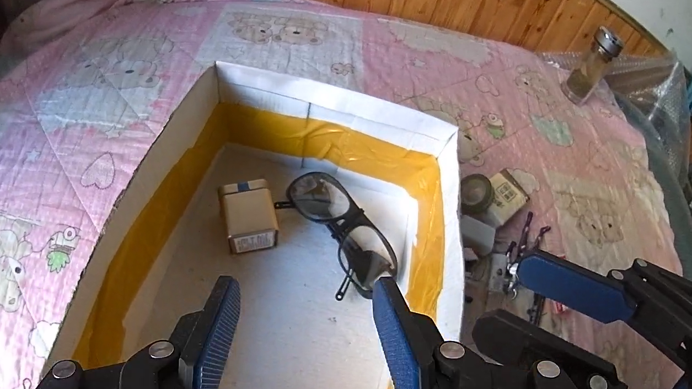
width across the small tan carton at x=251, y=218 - 45 mm
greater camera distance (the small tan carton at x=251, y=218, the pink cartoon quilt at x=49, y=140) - the pink cartoon quilt
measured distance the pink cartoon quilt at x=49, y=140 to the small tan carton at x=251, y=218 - 321 mm
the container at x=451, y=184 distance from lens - 252 mm
